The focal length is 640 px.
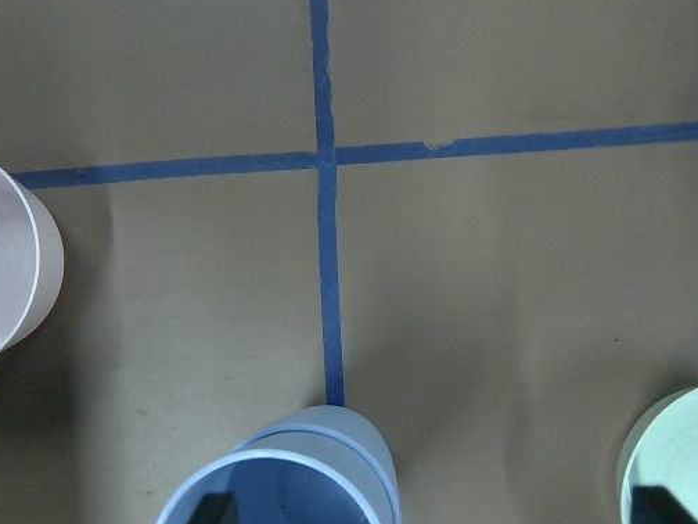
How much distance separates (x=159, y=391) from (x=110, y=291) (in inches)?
2.45

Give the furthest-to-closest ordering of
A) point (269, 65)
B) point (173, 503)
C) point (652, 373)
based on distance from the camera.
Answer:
point (269, 65)
point (652, 373)
point (173, 503)

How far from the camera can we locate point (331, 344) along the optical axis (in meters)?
0.355

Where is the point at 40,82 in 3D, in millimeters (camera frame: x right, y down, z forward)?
(-175, -102, 376)

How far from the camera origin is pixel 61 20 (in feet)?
1.235

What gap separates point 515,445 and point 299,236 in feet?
0.538

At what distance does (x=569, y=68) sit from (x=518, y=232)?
0.093 meters

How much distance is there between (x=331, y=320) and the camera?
1.166 ft

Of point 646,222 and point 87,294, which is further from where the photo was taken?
point 87,294

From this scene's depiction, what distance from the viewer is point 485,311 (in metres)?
0.347

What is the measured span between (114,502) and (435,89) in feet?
0.953

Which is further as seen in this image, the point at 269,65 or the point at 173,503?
the point at 269,65

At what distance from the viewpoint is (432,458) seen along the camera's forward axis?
1.140ft

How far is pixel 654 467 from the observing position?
13.09 inches

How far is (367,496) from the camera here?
21.6 cm

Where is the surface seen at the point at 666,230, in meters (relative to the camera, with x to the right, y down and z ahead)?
(0.171, -0.017, 0.338)

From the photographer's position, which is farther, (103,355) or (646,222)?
(103,355)

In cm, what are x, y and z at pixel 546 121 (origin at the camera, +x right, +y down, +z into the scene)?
(10.7, -7.7, 34.7)

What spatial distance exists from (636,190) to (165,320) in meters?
0.268

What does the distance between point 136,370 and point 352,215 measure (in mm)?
148

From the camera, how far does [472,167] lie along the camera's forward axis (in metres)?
0.350

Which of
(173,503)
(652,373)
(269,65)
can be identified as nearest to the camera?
(173,503)

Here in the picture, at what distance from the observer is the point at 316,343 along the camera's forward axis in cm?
35.6
